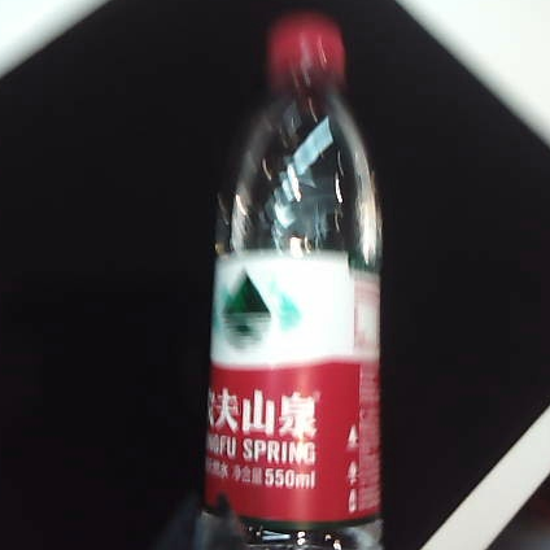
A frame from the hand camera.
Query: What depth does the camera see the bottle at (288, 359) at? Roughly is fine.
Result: 20 centimetres.
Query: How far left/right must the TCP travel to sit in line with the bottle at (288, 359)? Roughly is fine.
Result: Right by 2 centimetres.
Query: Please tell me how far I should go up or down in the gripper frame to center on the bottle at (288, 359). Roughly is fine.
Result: Down by 4 centimetres.
